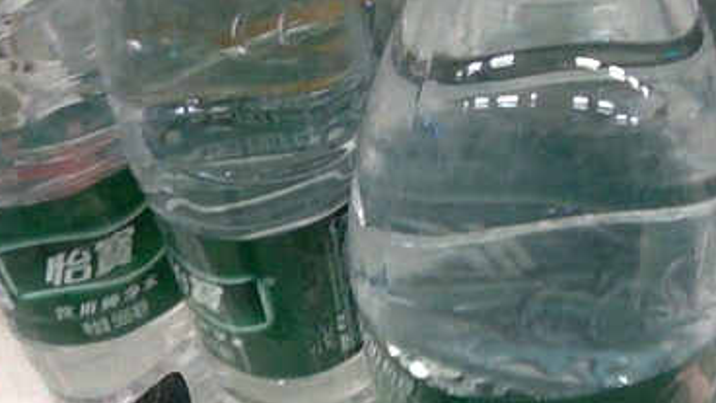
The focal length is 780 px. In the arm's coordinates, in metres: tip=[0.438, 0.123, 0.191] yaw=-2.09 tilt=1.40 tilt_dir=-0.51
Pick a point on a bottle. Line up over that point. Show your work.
Bottle: at (545, 224)
Spot straight below the gripper: (507, 395)
Error right in the picture ≈ 0.005 m
Error up in the picture ≈ 0.010 m
Picture right, in the arm's axes = (cos(yaw), sin(yaw)) = (cos(-2.09), sin(-2.09)) = (-0.496, -0.868)
Picture up, in the arm's axes = (-sin(yaw), cos(yaw)) = (0.868, -0.496)
Move = error right · picture right + error up · picture up = 0.005 · (-0.496, -0.868) + 0.010 · (0.868, -0.496) = (0.006, -0.009) m
Target = tip + move = (0.438, 0.123) + (0.006, -0.009) = (0.444, 0.114) m
Length of the move = √(0.006² + (-0.009)²) = 0.011 m
Lined up before the move (within 0.02 m)? 0.011 < 0.02, so yes
